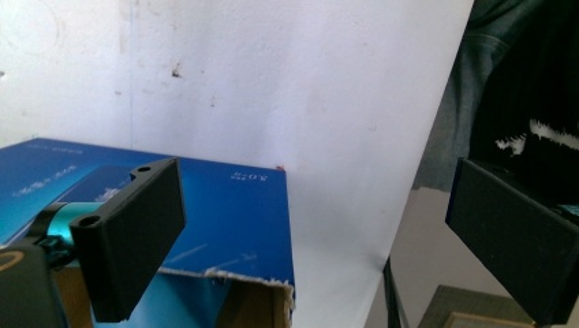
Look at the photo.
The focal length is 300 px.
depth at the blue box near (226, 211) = 21.8 cm
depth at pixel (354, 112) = 29.6 cm
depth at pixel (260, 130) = 29.6 cm
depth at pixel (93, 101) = 27.8 cm
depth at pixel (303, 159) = 31.0 cm
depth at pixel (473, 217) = 9.0 cm
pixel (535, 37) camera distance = 35.2 cm
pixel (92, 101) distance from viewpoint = 27.8 cm
